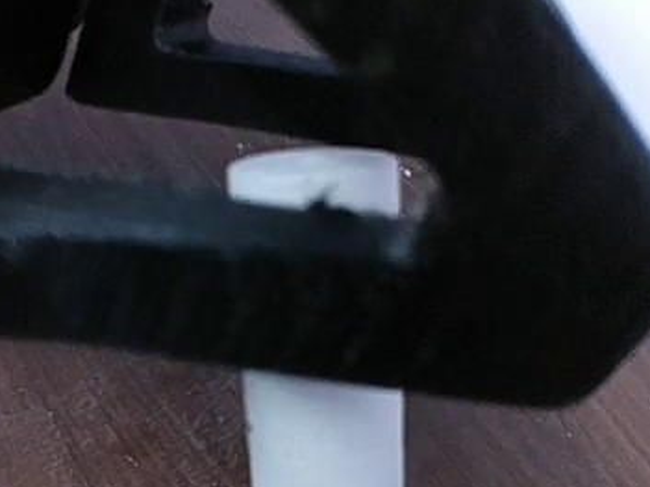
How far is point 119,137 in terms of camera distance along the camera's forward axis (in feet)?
1.594

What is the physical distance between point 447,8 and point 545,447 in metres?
0.403

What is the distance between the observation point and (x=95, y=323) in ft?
0.121

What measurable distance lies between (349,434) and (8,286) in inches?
1.33

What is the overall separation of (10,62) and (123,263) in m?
0.061

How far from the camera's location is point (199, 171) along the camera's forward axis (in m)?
0.478

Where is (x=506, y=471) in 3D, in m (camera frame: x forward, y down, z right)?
(0.359, 0.139, 0.113)

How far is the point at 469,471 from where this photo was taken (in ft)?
1.163

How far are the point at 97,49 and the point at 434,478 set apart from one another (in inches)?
12.68

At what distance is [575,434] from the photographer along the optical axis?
0.390 m

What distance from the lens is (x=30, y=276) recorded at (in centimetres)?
3.6

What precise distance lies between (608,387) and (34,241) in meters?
0.461

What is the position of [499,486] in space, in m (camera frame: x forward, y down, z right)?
(0.352, 0.145, 0.107)

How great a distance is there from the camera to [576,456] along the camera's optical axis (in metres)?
0.378

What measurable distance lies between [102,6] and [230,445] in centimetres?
28.8

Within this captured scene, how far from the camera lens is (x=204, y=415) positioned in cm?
34.4

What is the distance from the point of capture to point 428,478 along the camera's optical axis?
1.136ft

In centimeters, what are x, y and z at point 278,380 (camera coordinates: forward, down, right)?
(5.6, 1.2, -0.4)
